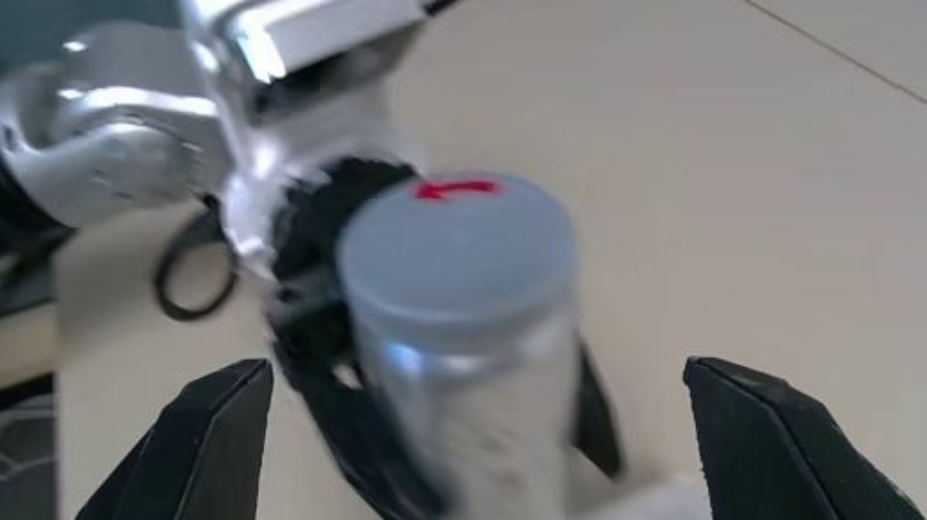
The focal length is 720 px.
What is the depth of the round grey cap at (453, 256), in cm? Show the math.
Real span ≈ 4.6 cm
Edges: (340, 277), (573, 236)
Span in pixels = sqrt((573 - 340)^2 + (277 - 236)^2) = 237 px
Distance from the camera = focal length * real span / span in pixels = 720 * 4.6 / 237 = 14.0 cm
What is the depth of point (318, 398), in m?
0.183
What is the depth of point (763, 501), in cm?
9.5
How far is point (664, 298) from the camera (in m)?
0.379
